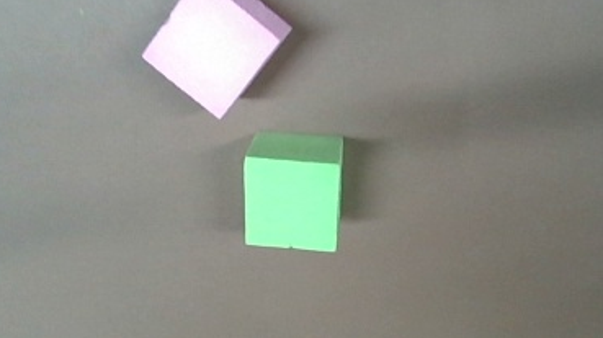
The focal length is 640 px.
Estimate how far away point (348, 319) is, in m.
0.489
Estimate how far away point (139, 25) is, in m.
0.430
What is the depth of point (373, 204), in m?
0.457
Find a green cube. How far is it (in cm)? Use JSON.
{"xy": [293, 169], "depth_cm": 39.1}
